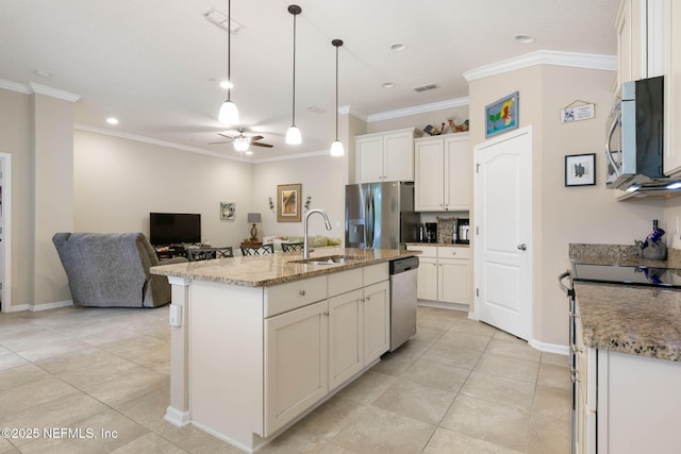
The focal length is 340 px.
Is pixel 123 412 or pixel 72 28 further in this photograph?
pixel 72 28

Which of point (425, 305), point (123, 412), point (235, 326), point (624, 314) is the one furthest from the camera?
point (425, 305)

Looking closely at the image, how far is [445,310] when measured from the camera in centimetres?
454

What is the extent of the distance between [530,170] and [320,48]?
7.87 feet

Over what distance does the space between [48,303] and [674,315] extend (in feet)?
19.9

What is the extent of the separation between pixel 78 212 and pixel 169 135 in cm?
215

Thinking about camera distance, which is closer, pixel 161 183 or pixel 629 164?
pixel 629 164

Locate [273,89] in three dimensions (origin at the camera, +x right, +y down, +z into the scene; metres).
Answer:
(-0.88, -1.82, 4.50)

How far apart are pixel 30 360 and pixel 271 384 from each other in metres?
2.52

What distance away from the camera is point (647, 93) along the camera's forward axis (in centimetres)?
129

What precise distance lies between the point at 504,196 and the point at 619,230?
101cm

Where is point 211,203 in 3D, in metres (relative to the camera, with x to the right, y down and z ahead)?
(-3.12, -0.56, 8.20)

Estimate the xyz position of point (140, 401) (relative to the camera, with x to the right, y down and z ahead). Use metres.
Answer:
(-1.31, 1.14, 2.23)

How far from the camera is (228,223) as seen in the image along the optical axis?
8633 mm

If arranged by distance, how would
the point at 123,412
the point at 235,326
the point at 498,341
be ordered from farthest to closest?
the point at 498,341
the point at 123,412
the point at 235,326

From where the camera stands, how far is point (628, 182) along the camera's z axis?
170 centimetres

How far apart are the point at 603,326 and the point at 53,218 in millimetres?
5834

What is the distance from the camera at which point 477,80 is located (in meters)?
3.94

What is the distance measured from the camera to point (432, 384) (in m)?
2.46

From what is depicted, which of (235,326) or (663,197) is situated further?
(663,197)

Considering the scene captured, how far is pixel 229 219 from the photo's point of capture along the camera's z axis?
8.65m

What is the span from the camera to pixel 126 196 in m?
6.63

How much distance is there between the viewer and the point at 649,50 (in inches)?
55.1
